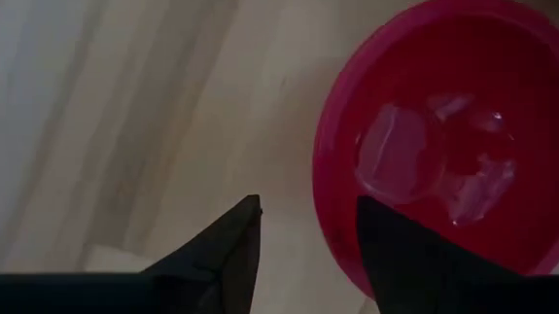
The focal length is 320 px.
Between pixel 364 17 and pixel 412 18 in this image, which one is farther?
pixel 364 17

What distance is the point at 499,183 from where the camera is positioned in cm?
13.0

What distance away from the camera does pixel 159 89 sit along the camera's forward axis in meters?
0.137

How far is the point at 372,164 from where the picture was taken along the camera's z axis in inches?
5.40

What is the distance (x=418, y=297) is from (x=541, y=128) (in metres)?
0.102

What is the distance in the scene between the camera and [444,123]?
13.4 cm

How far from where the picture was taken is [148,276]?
36 mm

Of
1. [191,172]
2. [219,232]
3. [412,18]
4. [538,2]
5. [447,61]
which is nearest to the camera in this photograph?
[219,232]

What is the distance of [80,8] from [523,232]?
0.200 m

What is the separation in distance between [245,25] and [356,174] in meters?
0.082

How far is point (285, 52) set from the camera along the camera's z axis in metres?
0.144

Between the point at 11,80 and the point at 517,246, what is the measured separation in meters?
0.212

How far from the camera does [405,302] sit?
73mm

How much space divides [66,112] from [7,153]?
28 mm

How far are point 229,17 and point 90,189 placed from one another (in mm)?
96

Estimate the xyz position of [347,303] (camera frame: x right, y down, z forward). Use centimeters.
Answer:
(3.6, 7.7, 16.4)

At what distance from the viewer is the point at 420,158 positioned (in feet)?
0.450

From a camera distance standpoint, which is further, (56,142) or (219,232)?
(56,142)

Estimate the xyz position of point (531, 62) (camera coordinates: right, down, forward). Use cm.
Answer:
(9.5, -3.5, 11.5)

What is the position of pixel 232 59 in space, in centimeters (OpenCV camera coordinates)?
(-2.1, -4.3, 14.1)

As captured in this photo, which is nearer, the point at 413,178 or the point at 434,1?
the point at 434,1

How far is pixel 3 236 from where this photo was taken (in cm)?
13.3

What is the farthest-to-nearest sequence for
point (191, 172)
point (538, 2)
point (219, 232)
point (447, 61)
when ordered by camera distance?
1. point (538, 2)
2. point (191, 172)
3. point (447, 61)
4. point (219, 232)
